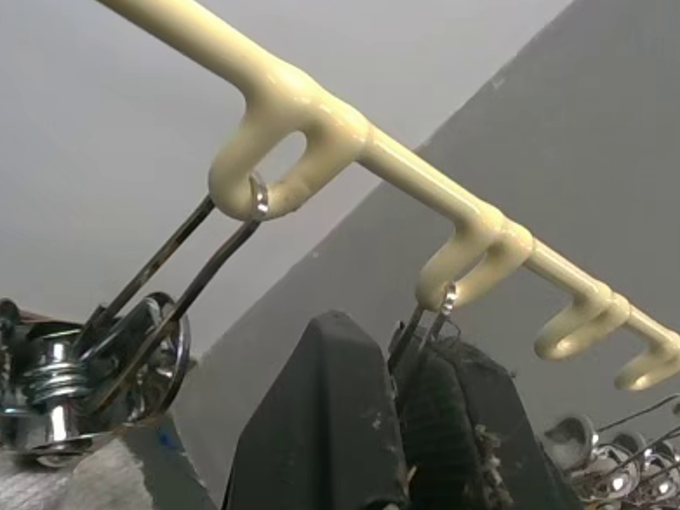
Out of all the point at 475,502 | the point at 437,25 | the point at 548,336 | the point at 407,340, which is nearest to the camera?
the point at 475,502

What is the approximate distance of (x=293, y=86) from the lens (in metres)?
0.092

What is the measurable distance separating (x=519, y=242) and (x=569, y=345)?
0.049 m

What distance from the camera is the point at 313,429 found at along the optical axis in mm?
68

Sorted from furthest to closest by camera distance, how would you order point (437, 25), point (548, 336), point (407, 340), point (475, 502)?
1. point (437, 25)
2. point (548, 336)
3. point (407, 340)
4. point (475, 502)

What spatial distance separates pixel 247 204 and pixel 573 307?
0.264ft

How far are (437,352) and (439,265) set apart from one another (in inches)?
1.16

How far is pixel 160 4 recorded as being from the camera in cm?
8.1

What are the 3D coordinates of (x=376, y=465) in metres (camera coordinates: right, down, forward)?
(0.003, 0.020, 0.064)

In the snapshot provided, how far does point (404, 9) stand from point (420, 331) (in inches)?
30.03

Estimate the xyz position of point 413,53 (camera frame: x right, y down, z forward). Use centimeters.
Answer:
(8.9, -24.5, 85.8)

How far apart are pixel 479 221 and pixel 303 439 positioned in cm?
5.4

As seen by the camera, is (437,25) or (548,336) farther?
(437,25)

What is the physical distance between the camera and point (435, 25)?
2.745ft

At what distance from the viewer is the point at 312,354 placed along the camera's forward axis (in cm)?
8.0

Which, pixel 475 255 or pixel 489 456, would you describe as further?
pixel 475 255

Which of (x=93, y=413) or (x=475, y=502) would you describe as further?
(x=93, y=413)

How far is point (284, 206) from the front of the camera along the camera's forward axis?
0.102 m

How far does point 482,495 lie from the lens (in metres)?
0.064

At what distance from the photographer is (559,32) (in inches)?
34.15

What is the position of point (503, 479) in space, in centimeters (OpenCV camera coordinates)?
(1.6, 2.2, 6.6)

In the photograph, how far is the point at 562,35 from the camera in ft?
2.834
